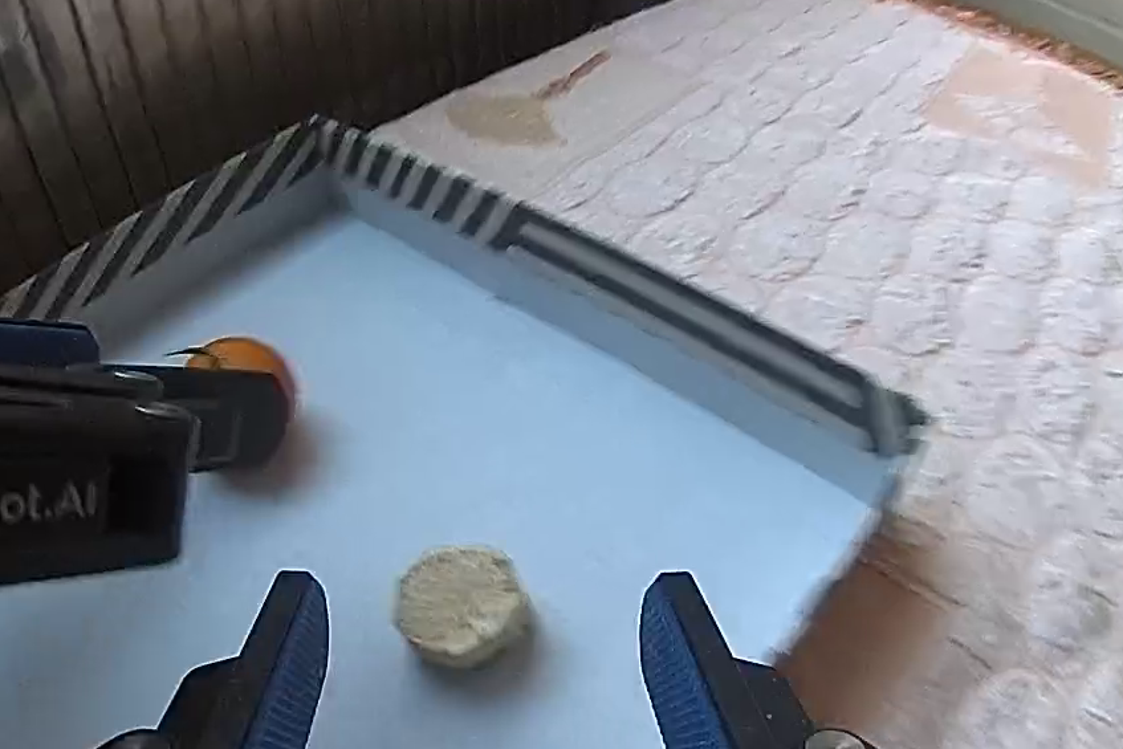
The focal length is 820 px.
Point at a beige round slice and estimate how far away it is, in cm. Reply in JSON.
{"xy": [464, 605], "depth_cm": 16.3}
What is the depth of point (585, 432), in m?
0.21
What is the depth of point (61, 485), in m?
0.08
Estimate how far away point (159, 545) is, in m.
0.09
